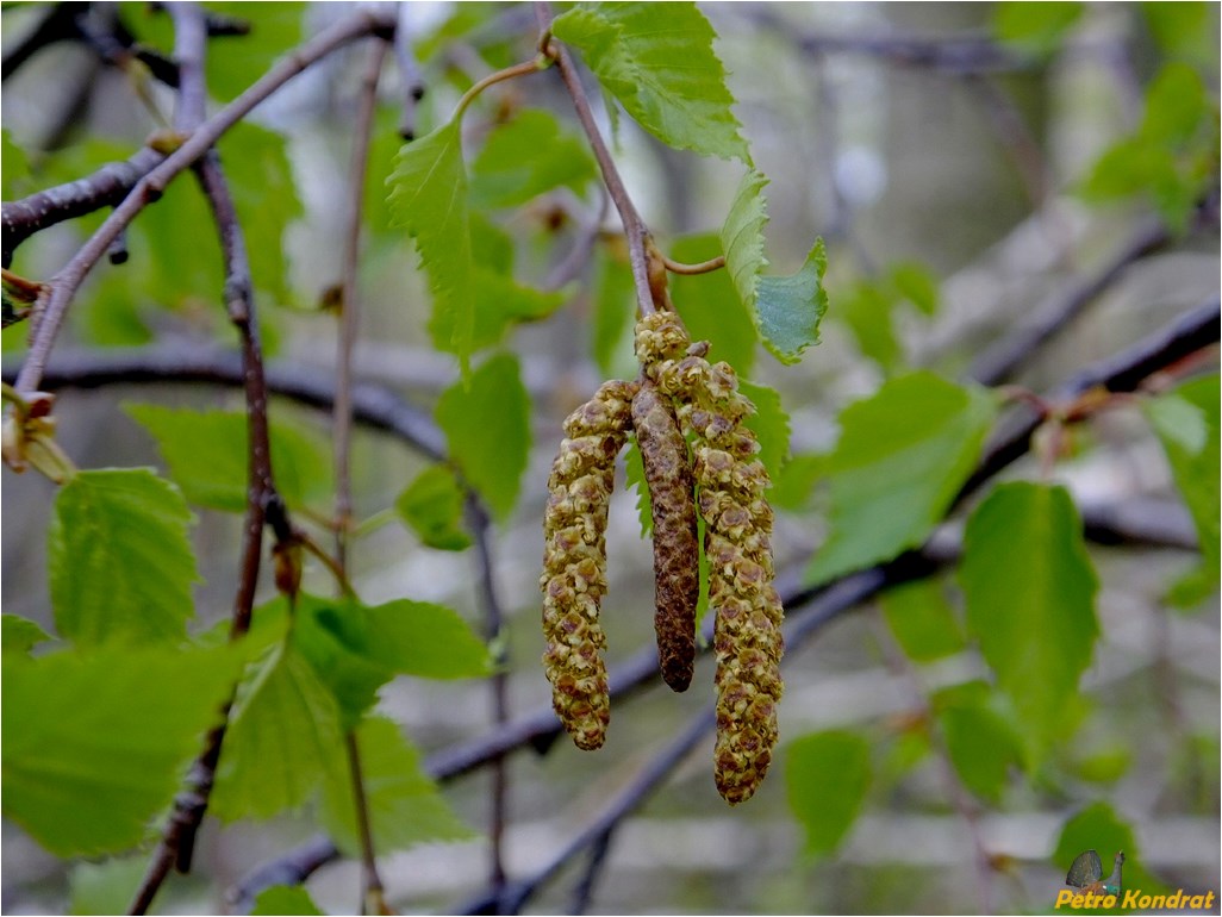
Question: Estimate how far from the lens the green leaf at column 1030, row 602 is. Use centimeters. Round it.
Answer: Roughly 20 cm.

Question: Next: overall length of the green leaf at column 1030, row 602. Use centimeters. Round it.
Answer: I'd guess 3 cm.

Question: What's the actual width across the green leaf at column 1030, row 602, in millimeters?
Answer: About 16 mm, judging by the image.

